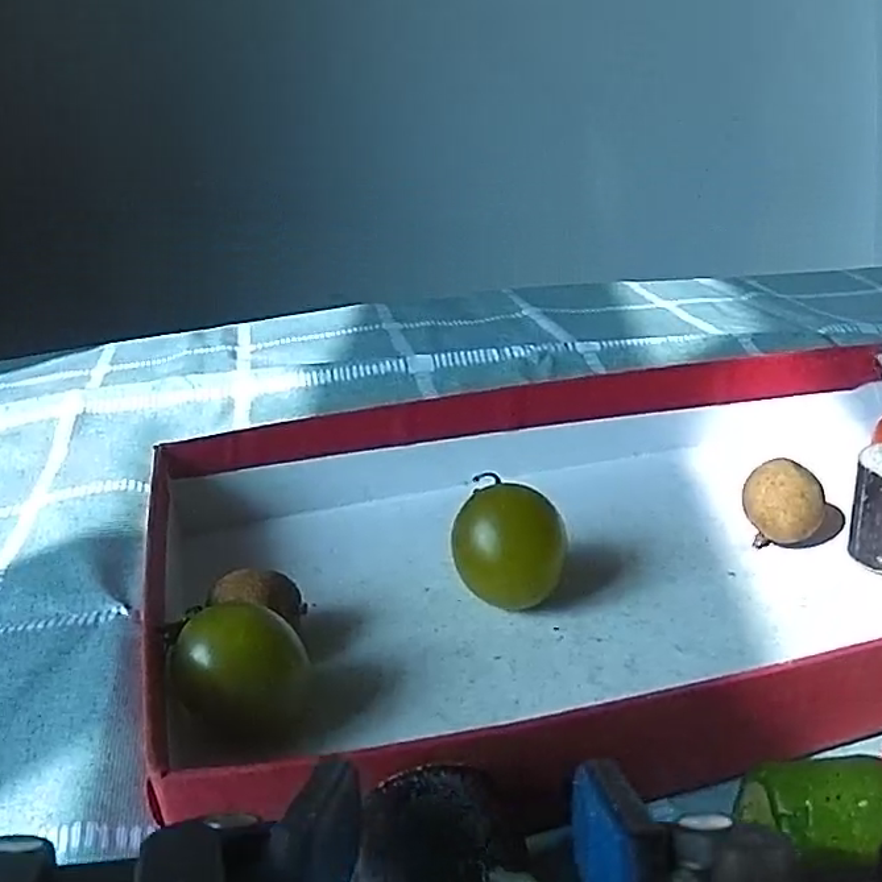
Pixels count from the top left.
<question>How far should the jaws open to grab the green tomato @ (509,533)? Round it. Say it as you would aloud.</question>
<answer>three centimetres</answer>
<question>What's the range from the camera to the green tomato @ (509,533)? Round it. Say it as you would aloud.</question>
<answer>twenty-seven centimetres</answer>
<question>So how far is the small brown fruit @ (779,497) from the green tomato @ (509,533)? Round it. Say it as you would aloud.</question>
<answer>nine centimetres</answer>
